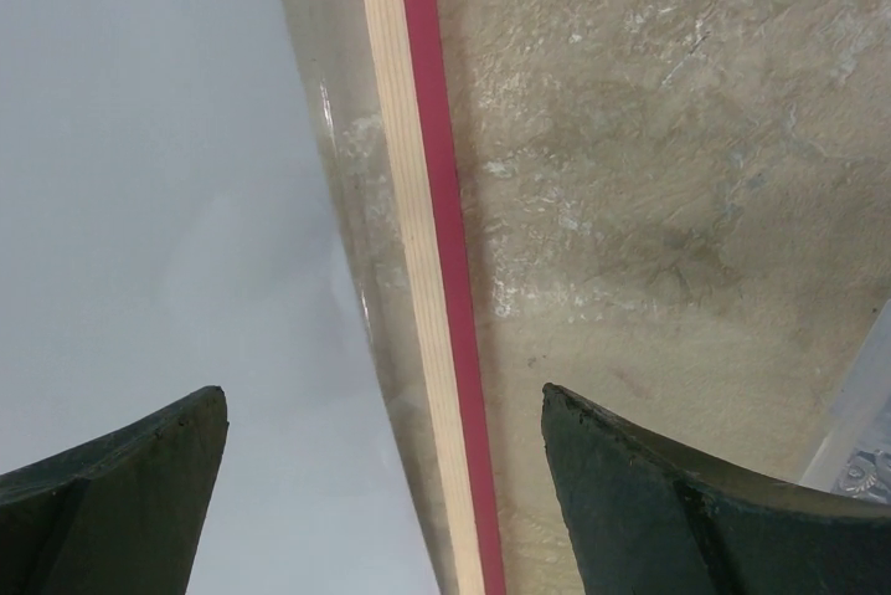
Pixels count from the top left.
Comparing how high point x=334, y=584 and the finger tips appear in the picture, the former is lower.
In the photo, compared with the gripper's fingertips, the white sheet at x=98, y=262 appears higher.
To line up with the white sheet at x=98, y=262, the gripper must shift left.
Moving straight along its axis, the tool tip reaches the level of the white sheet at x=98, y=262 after 12.1 centimeters.
